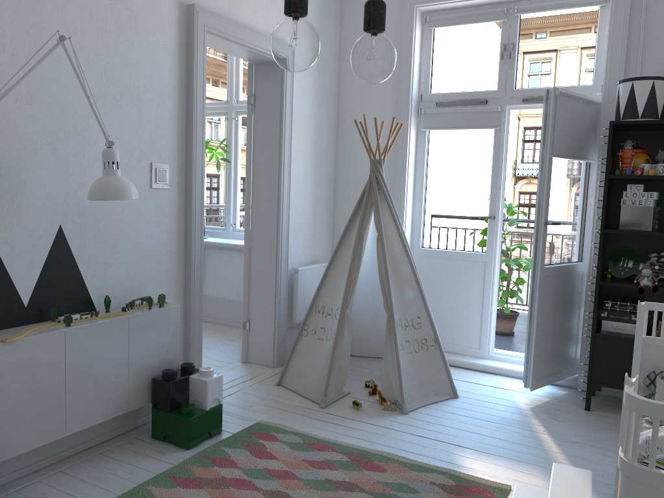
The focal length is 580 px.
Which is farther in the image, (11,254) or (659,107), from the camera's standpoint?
(659,107)

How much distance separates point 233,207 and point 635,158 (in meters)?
3.47

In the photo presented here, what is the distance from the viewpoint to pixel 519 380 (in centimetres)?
389

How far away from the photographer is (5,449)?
7.09 feet

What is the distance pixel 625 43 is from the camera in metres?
3.47

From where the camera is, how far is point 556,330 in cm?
362

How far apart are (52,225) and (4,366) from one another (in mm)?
623

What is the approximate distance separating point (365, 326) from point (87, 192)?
88.2 inches

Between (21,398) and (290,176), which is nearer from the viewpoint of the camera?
(21,398)

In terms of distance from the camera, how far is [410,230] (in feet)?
14.3

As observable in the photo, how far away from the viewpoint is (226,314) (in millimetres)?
5167

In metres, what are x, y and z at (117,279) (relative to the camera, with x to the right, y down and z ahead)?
(-1.03, 0.13, 2.77)

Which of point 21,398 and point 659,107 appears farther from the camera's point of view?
point 659,107

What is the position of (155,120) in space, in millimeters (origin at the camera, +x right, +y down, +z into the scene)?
(-886, -672, 2894)

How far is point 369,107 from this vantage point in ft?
14.3

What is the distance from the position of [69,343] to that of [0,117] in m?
0.93

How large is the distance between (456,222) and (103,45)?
8.68 ft

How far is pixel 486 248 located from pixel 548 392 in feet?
3.51

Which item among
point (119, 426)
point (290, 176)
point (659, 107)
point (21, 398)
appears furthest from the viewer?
point (290, 176)

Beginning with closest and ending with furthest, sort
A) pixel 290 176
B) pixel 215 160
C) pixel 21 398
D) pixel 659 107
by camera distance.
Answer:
pixel 21 398 → pixel 659 107 → pixel 290 176 → pixel 215 160

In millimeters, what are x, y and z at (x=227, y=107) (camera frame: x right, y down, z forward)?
(-978, -1370, 5404)

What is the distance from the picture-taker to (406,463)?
2.62m

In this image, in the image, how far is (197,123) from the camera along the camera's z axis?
3.09 m
